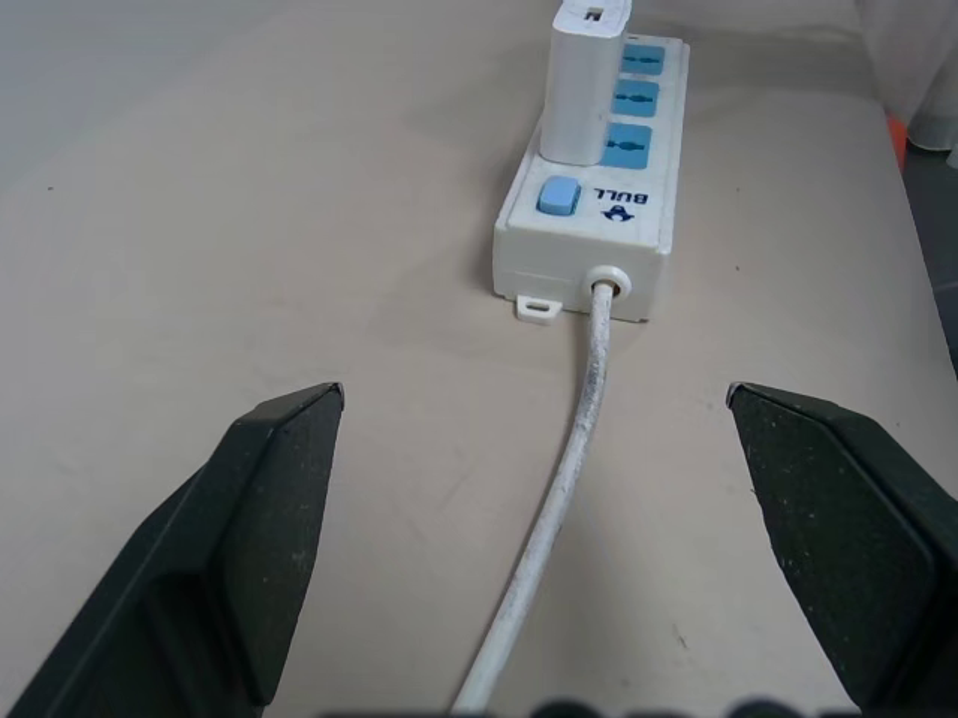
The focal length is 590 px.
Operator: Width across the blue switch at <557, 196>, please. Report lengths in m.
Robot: 0.012 meters.
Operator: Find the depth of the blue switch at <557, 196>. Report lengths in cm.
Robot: 18.6 centimeters.
